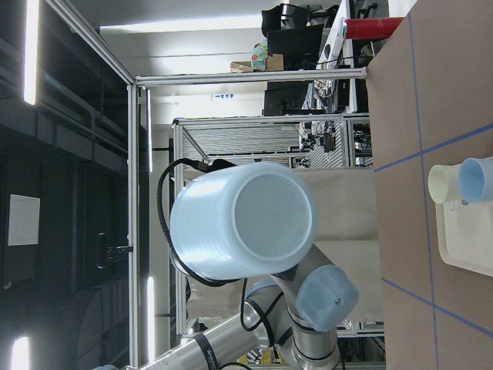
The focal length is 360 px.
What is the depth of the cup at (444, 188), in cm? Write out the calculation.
True size ~ 7.3 cm
Edges: (443, 165), (446, 202)
Size in the image = sqrt((446 - 443)**2 + (202 - 165)**2) = 37 px
Depth = focal length * true size / size in the image = 360 * 7.3 / 37 = 71.0 cm
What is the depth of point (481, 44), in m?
0.686
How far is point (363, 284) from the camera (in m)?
1.828
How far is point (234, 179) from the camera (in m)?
0.279
